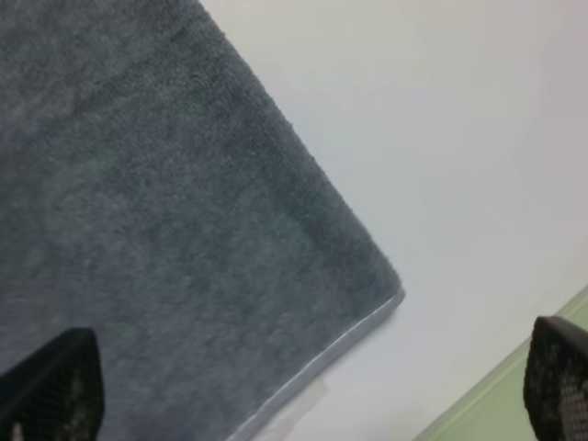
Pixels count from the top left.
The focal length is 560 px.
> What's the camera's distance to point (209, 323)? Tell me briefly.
Roughly 23.6 cm from the viewpoint.
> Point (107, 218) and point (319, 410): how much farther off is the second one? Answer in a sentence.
Depth difference is 3.7 cm.
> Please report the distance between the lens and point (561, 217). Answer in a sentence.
It's about 29.5 cm away.
